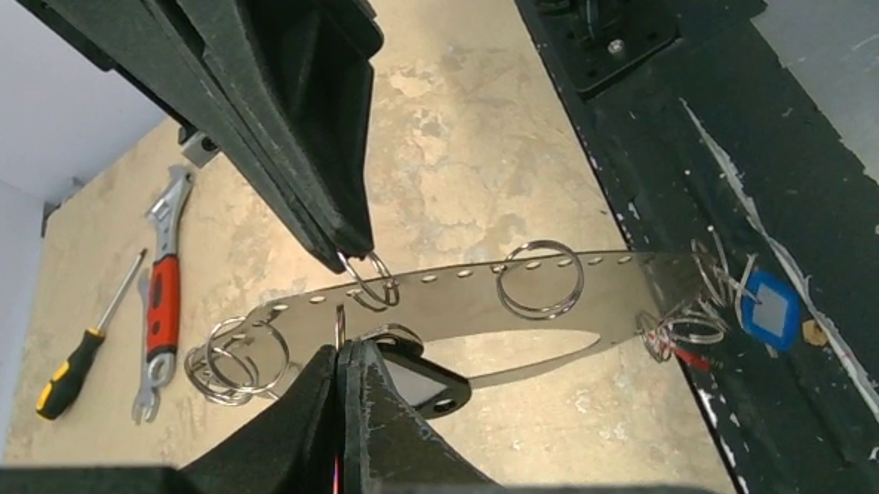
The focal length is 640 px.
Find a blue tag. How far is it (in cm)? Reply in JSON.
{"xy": [768, 303], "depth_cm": 29.7}
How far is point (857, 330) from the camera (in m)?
0.27
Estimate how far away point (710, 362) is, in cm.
30.6
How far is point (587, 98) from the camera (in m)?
0.41
